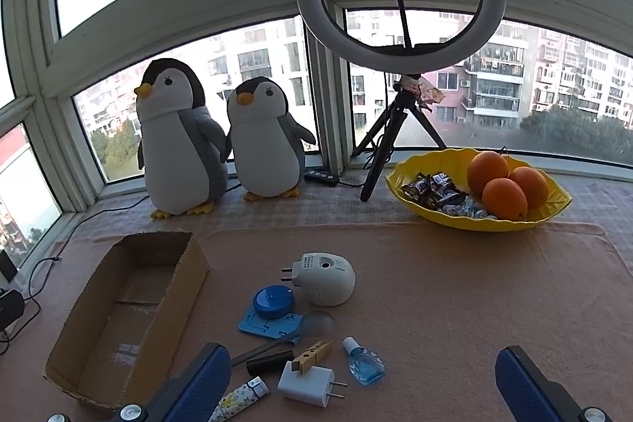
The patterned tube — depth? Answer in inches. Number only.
11
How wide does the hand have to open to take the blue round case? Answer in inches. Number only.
2
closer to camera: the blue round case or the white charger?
white charger
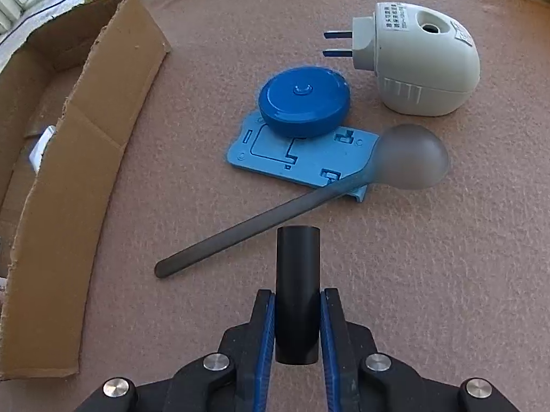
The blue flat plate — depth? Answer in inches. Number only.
7
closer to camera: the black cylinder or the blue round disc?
black cylinder
